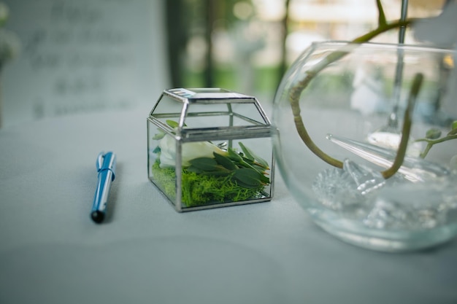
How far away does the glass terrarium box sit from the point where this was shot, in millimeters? 582 mm.
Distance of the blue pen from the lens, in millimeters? 592 mm.
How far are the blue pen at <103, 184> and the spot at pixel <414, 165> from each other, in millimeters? 260 mm.
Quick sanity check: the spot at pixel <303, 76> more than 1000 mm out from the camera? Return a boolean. False
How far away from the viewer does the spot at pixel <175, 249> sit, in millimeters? 506 mm.
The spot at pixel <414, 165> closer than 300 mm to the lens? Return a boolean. False
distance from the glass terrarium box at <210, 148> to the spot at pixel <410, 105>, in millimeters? 171 mm.
